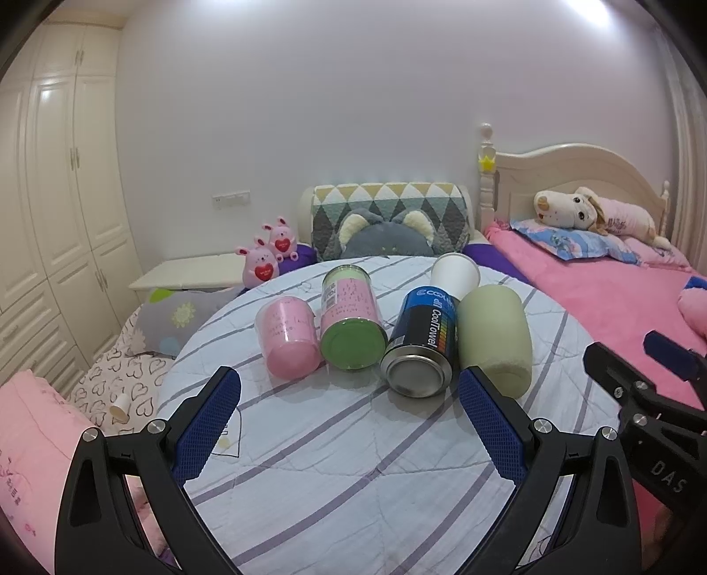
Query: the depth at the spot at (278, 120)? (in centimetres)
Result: Around 108.4cm.
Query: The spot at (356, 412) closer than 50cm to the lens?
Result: Yes.
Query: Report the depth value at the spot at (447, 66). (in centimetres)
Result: Around 85.9cm.
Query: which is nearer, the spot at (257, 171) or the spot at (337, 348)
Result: The spot at (337, 348).
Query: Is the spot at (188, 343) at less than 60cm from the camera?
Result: Yes.
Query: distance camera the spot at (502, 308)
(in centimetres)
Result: Around 22.5cm.
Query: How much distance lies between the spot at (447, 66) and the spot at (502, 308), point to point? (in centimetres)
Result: Around 124.8cm.
